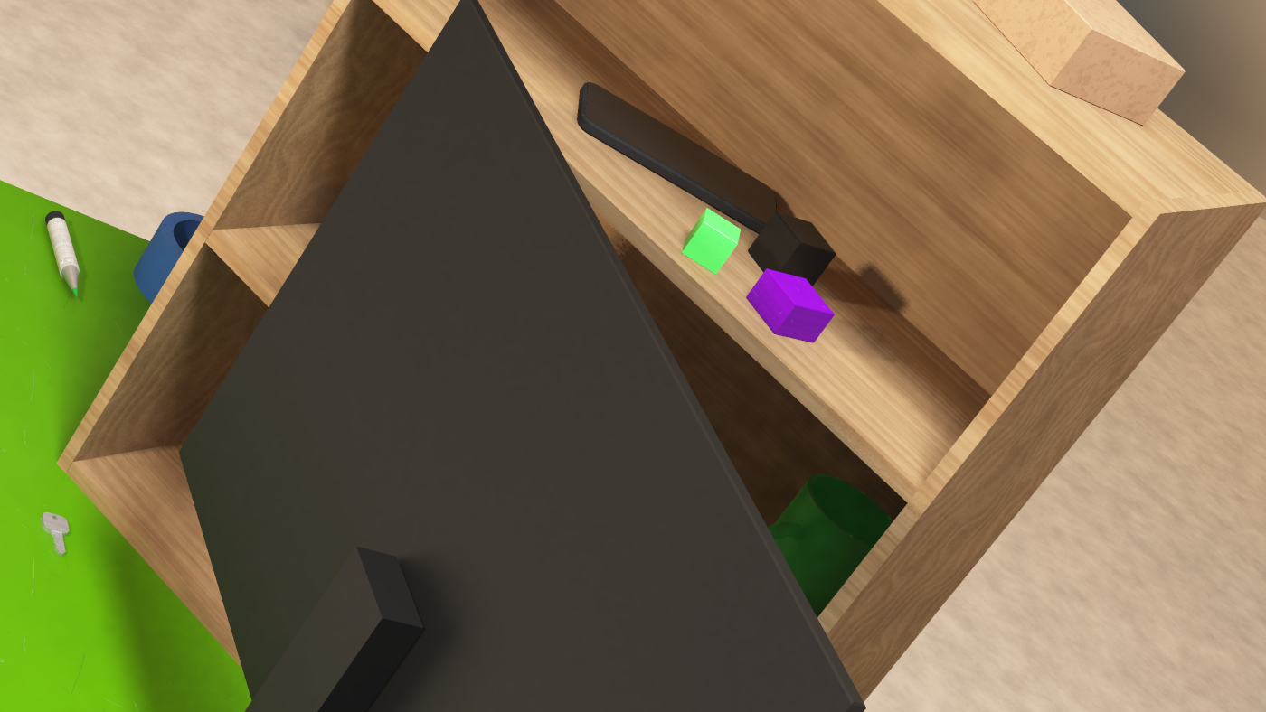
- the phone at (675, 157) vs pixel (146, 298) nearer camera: the phone at (675, 157)
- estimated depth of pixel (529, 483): 1.22 m
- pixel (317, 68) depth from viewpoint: 1.58 m
